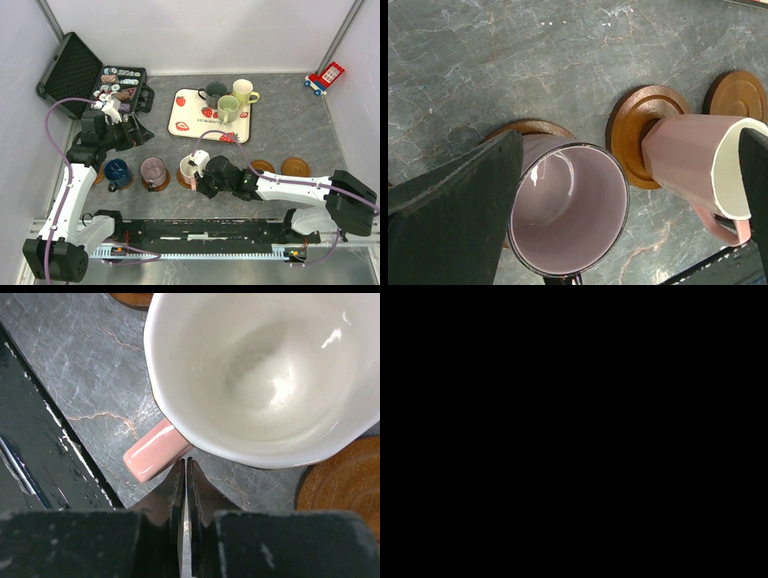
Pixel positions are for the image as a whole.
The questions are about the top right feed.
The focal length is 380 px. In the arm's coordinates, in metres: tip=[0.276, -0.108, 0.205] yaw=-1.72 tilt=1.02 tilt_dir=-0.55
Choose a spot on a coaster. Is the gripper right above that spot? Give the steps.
Coaster: pixel (635, 132)
Going straight down, the gripper lands at: (503, 117)
Error right in the image ≈ 0.128 m
Error up in the image ≈ -0.019 m
Image right, in the arm's axes = (cos(yaw), sin(yaw)) = (cos(-1.72), sin(-1.72)) = (-0.149, -0.989)
Image up, in the arm's axes = (-sin(yaw), cos(yaw)) = (0.989, -0.149)
Move = error right × image right + error up × image up = 0.128 × (-0.149, -0.989) + (-0.019) × (0.989, -0.149) = (-0.038, -0.124) m
Target = tip + move = (0.276, -0.108) + (-0.038, -0.124) = (0.238, -0.232) m
Distance to move = √((-0.038)² + (-0.124)²) = 0.130 m
Lined up (within 0.02 m)? 0.130 ≥ 0.02, so no
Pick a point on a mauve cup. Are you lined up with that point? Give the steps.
Mauve cup: pixel (568, 210)
Going straight down, the gripper lands at: (503, 117)
Error right in the image ≈ 0.050 m
Error up in the image ≈ -0.082 m
Image right, in the arm's axes = (cos(yaw), sin(yaw)) = (cos(-1.72), sin(-1.72)) = (-0.149, -0.989)
Image up, in the arm's axes = (-sin(yaw), cos(yaw)) = (0.989, -0.149)
Move = error right × image right + error up × image up = 0.050 × (-0.149, -0.989) + (-0.082) × (0.989, -0.149) = (-0.089, -0.037) m
Target = tip + move = (0.276, -0.108) + (-0.089, -0.037) = (0.187, -0.145) m
Distance to move = √((-0.089)² + (-0.037)²) = 0.096 m
Lined up (within 0.02 m)? 0.096 ≥ 0.02, so no
